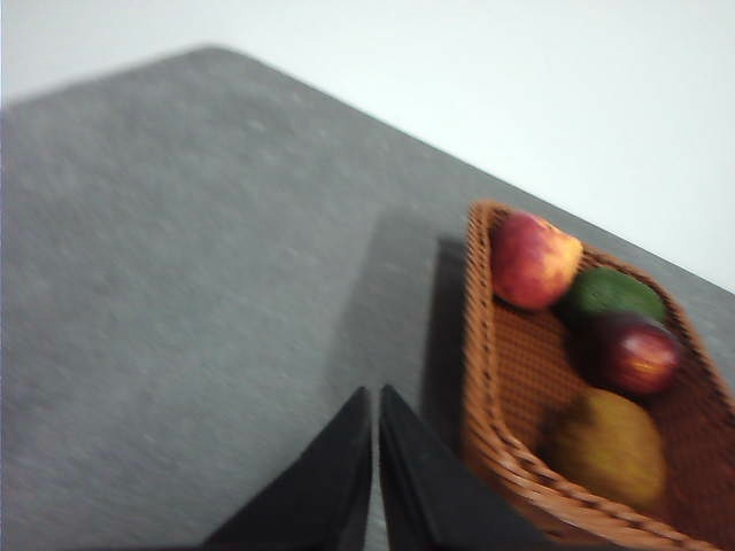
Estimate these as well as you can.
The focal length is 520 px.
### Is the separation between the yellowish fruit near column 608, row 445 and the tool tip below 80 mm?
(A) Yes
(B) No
B

